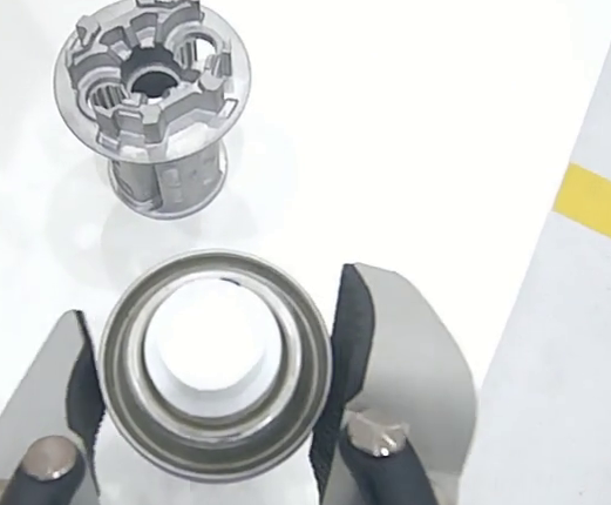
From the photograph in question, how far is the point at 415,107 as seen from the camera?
0.234m

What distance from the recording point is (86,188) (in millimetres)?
208

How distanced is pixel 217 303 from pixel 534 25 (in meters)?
0.221

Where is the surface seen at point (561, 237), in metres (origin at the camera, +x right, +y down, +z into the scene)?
(0.397, -0.012, 0.943)

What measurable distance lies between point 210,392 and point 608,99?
1.148 m

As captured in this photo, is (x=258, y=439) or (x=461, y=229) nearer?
(x=258, y=439)

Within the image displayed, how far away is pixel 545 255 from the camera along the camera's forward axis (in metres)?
0.929

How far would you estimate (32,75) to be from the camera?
22.1 centimetres

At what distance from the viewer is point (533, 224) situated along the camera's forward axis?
22.3 cm

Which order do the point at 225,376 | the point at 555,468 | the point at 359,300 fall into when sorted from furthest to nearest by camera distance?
the point at 555,468
the point at 359,300
the point at 225,376

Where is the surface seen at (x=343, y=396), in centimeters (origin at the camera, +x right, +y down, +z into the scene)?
(0.6, 2.6, 9.6)

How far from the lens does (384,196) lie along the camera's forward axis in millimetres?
220

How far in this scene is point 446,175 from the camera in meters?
0.226

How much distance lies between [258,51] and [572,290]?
31.97 inches

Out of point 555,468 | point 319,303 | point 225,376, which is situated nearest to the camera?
point 225,376

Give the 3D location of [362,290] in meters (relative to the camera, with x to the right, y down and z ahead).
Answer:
(0.010, 0.009, 0.108)

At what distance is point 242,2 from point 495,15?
0.108 metres

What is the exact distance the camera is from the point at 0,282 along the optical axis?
19.2 centimetres

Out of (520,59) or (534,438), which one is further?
(534,438)

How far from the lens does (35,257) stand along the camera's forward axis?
0.197 meters

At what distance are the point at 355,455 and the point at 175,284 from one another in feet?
0.131

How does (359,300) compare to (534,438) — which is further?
(534,438)
